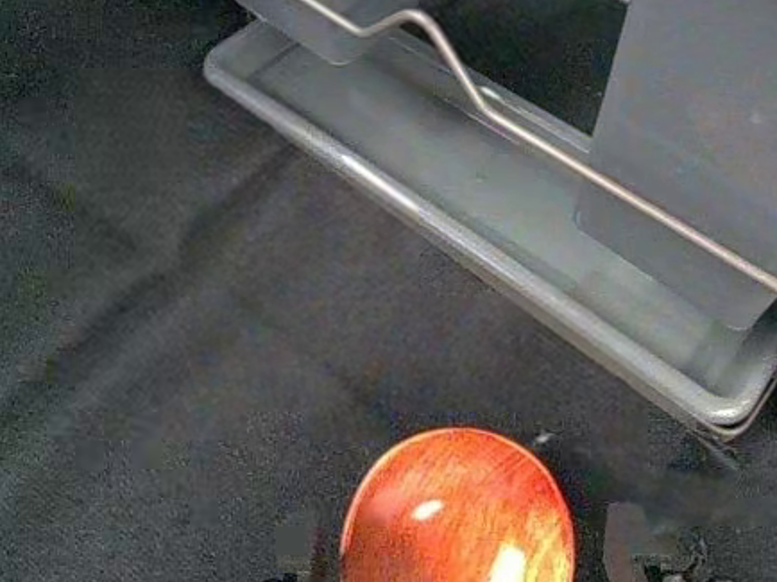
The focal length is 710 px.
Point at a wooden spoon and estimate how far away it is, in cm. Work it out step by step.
Pixel: (457, 547)
Edge pixels: (341, 567), (574, 540)
Apparent size = sqrt((574 - 341)^2 + (567 - 540)^2) = 235 px
Physical size: about 6.3 cm
Depth = focal length * physical size / apparent size = 710 * 6.3 / 235 = 19.0 cm
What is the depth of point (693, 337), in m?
0.225
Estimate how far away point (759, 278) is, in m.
0.161
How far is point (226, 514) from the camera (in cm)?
21.9
